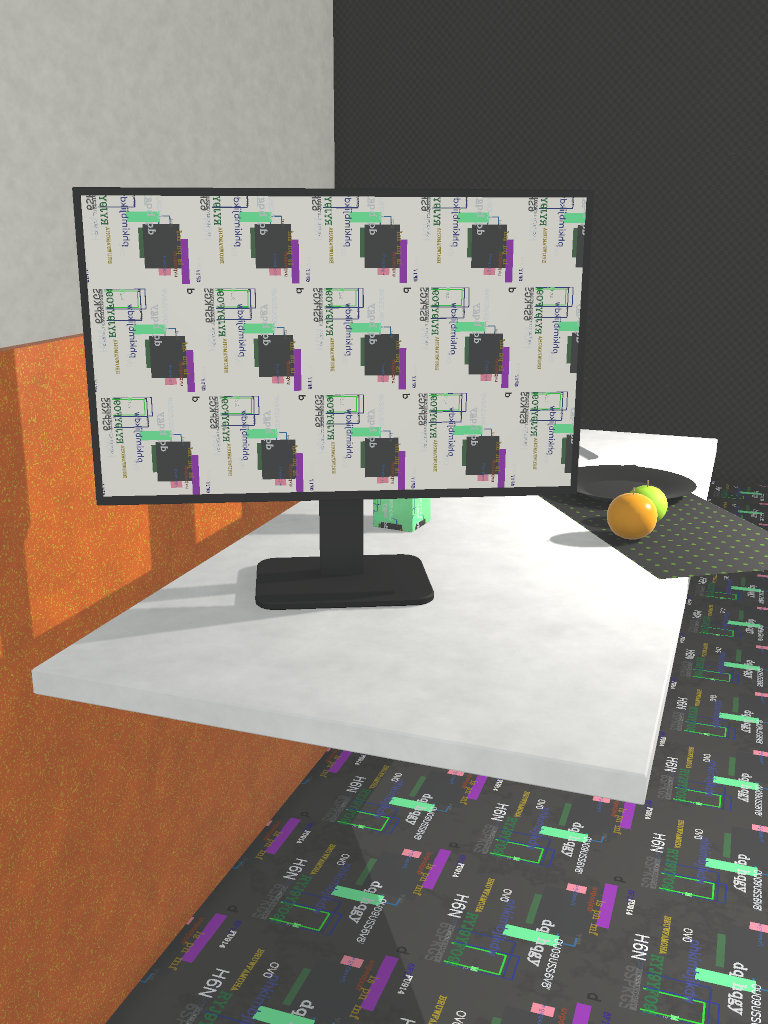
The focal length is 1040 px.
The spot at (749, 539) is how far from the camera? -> 1.5 meters
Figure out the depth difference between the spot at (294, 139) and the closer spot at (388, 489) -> 3.7 meters
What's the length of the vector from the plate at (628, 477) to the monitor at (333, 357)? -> 0.8 meters
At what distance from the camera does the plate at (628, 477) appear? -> 1.8 meters
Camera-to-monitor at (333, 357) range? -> 1.2 meters
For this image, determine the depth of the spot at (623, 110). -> 4.5 meters
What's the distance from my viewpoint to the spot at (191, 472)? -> 1.3 meters
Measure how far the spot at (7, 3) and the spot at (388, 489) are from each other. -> 3.1 meters
